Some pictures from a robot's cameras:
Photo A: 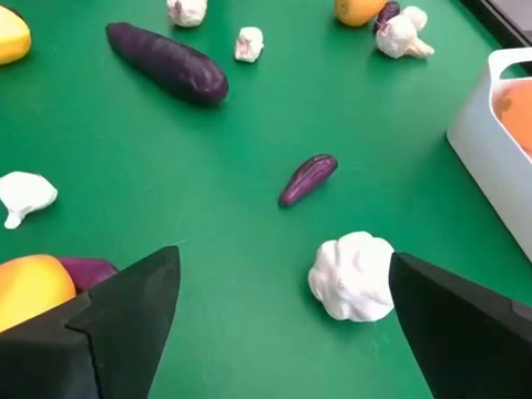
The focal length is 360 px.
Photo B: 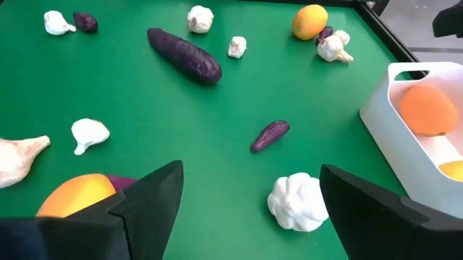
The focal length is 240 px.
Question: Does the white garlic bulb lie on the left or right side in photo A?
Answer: Right.

